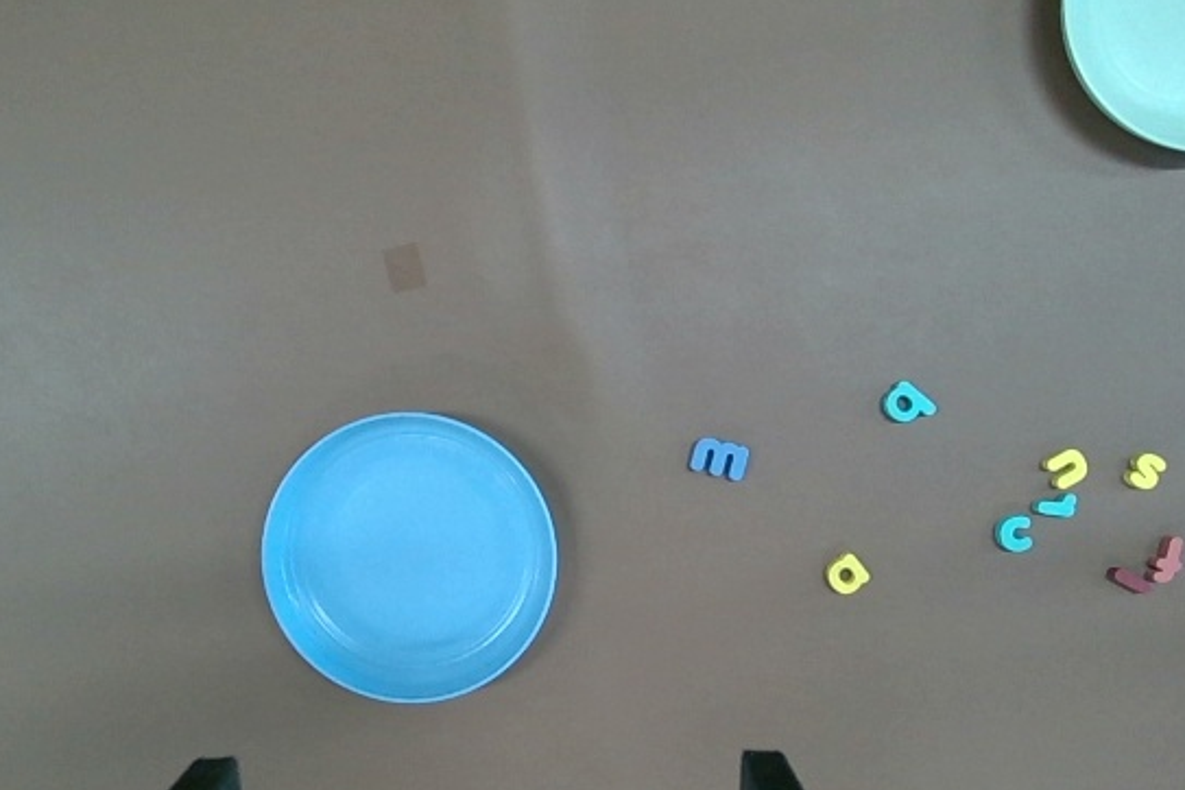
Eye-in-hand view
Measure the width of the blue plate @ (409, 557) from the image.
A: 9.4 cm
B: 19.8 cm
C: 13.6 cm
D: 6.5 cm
B
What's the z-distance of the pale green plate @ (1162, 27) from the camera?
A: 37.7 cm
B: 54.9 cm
B
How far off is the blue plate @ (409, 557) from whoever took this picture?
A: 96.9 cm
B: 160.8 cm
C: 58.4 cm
C
